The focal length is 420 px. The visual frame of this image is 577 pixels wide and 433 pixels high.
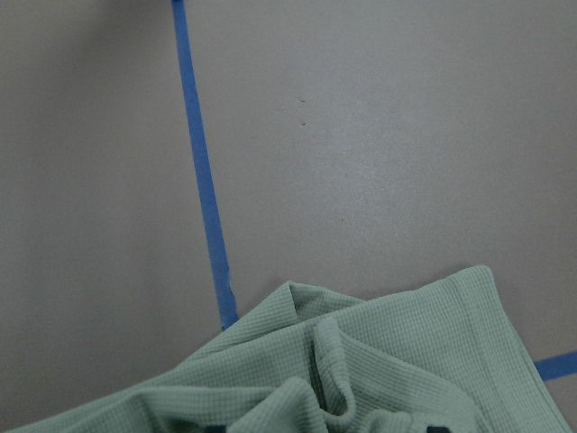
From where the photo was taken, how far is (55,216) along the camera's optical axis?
0.873 ft

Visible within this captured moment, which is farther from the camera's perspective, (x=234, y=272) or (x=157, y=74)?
(x=157, y=74)

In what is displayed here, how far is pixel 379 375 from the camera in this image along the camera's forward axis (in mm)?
210

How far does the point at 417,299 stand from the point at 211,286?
4.56 inches

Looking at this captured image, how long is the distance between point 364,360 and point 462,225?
10.3 cm

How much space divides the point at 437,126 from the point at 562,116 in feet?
0.283

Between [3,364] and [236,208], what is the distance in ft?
0.503

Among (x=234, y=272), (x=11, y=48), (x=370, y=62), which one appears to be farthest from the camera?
(x=11, y=48)

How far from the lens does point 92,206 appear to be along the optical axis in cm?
26.8

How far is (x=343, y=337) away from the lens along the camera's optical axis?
0.213 m

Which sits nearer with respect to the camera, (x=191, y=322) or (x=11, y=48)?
(x=191, y=322)

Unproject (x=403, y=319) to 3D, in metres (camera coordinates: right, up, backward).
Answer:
(0.061, -0.056, -0.222)

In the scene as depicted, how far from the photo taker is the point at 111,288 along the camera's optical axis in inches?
9.55

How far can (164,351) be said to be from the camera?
0.736 ft

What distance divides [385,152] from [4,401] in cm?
26.2

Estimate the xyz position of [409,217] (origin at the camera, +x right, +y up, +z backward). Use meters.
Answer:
(0.074, -0.002, -0.256)

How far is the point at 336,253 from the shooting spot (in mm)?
247

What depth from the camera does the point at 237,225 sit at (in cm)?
25.8

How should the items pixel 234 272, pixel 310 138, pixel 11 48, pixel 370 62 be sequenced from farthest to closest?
pixel 11 48
pixel 370 62
pixel 310 138
pixel 234 272

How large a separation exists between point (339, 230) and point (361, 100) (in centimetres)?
10.5

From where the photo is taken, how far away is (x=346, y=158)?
278 millimetres

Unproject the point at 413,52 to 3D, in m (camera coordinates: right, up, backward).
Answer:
(0.095, 0.125, -0.320)
